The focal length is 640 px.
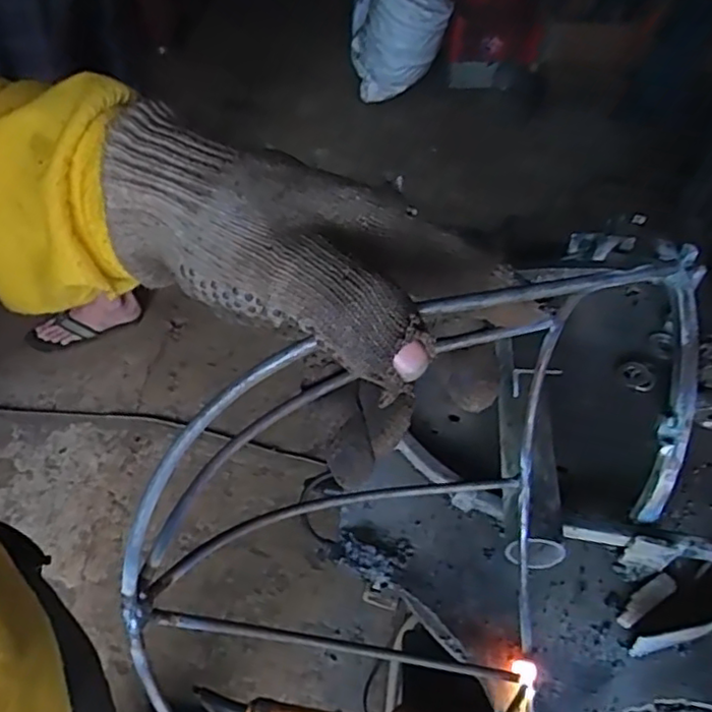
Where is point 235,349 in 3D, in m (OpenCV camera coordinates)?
(-0.296, -0.016, 1.572)

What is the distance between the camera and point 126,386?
5.051 ft

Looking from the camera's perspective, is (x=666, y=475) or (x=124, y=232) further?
(x=666, y=475)

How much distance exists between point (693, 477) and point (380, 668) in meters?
0.846

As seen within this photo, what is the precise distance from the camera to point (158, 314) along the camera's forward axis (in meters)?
1.702

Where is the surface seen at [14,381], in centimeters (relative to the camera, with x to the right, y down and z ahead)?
(-81.0, 6.2, 152.1)

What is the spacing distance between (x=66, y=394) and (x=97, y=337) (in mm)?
180

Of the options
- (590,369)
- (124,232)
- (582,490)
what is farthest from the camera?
(590,369)

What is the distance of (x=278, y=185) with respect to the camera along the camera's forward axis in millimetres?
216

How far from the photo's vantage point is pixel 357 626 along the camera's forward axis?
1.166m

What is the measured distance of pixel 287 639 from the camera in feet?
1.000

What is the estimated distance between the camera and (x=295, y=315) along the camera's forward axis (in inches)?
7.66

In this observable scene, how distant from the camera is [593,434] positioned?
0.460m

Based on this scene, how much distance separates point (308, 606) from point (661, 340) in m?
0.892

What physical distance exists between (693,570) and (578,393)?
141 mm

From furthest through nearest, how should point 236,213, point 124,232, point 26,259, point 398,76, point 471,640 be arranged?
point 398,76, point 471,640, point 26,259, point 124,232, point 236,213

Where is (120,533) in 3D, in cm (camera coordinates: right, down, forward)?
(-47.8, 36.0, 130.0)

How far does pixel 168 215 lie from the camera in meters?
0.218

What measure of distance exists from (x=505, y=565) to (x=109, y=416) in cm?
125.7

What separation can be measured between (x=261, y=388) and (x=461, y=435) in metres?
1.090

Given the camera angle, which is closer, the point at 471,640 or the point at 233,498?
the point at 471,640

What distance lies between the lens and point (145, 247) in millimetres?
236

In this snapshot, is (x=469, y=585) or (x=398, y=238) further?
(x=469, y=585)
